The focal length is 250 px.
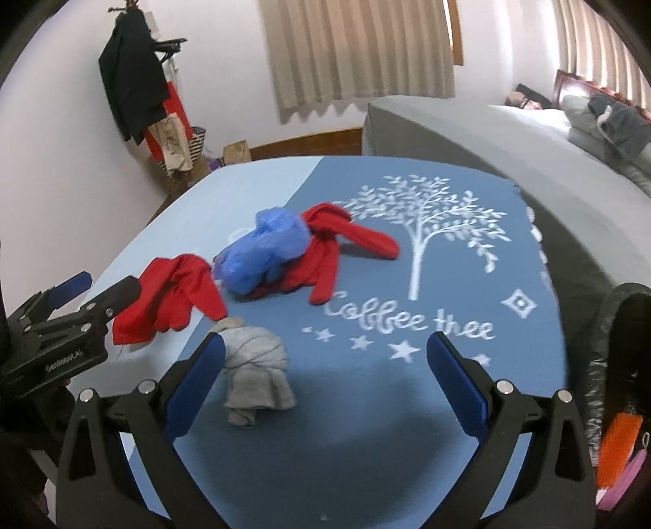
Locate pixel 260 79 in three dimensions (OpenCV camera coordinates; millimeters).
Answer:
(-527, -1481, 1507)

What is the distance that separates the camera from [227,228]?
303mm

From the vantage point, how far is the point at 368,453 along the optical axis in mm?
112

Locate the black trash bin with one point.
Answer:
(618, 366)

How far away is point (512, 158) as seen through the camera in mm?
498

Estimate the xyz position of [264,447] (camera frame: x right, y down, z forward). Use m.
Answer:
(-0.038, 0.111, 0.120)

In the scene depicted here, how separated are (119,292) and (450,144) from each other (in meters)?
0.90

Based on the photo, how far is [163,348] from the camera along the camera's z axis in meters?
0.18

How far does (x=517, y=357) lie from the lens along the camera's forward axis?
0.13 m

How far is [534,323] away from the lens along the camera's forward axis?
145 millimetres

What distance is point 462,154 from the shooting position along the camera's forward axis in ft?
2.11

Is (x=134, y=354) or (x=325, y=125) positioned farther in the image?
(x=325, y=125)

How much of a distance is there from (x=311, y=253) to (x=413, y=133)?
99.4cm

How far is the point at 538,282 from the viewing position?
0.17m

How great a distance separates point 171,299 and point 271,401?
5.75 inches

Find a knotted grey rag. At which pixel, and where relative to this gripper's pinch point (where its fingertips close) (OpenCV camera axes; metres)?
[256,366], offset (-0.043, 0.022, 0.006)

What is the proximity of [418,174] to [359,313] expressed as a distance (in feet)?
0.83

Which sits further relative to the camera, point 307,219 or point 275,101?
point 275,101

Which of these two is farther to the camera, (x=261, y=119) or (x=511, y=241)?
(x=261, y=119)
